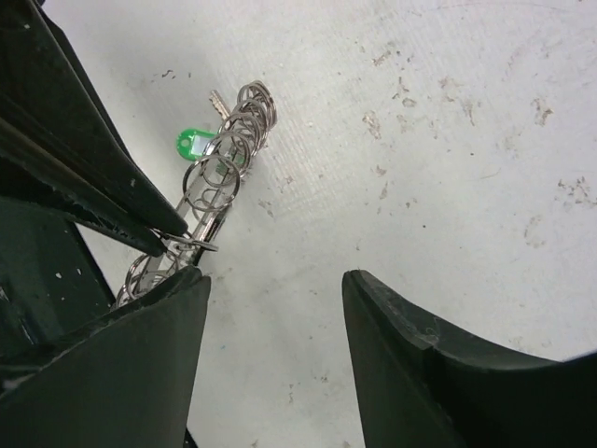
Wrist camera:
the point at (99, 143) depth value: 3.7 inches
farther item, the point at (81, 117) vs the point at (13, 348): the point at (13, 348)
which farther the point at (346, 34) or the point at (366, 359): the point at (346, 34)
